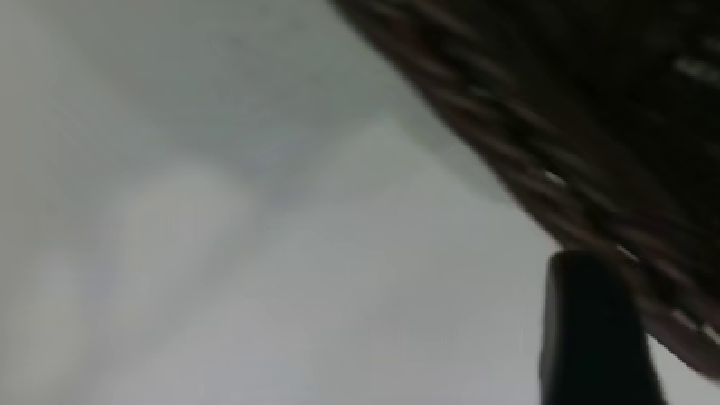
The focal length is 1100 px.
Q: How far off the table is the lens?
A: It's 11.3 in up.
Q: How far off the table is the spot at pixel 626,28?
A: It's 0.6 in up.
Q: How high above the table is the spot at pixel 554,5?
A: It's 0.6 in up.
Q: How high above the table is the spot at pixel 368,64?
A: Its height is 0.0 in.
